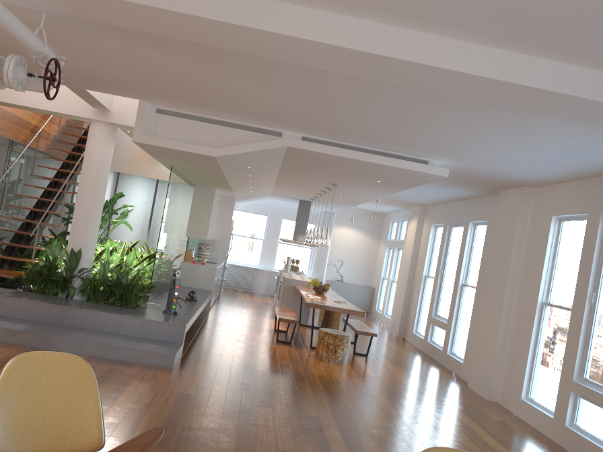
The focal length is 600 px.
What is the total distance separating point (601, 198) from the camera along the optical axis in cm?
587

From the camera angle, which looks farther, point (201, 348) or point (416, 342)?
point (416, 342)

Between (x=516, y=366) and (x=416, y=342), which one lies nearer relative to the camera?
(x=516, y=366)

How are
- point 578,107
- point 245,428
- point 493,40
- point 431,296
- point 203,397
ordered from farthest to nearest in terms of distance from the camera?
1. point 431,296
2. point 203,397
3. point 245,428
4. point 578,107
5. point 493,40

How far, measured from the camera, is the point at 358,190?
9620 millimetres

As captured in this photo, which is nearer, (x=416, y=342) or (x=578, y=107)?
(x=578, y=107)

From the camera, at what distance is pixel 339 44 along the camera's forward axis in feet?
10.9

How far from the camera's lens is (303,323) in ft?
37.7

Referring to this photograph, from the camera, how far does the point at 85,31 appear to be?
4.22 meters

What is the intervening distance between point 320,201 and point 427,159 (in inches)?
260

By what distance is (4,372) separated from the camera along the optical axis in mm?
2906

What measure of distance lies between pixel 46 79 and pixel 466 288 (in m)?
7.14

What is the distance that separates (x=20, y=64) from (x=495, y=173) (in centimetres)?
504

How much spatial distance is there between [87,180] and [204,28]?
4.49m

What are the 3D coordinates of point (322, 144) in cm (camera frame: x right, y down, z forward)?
(22, -88, 647)

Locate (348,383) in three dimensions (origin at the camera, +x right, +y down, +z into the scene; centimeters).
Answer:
(55, 185, 693)

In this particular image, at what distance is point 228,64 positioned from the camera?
4.38m

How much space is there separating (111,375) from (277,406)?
1.57m

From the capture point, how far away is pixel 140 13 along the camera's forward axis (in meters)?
3.40

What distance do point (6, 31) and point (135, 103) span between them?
4.16 meters

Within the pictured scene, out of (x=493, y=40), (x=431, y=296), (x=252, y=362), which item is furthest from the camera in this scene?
(x=431, y=296)

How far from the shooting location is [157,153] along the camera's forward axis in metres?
7.02

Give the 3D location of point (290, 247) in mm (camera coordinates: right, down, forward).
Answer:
(-304, 605, 16470)
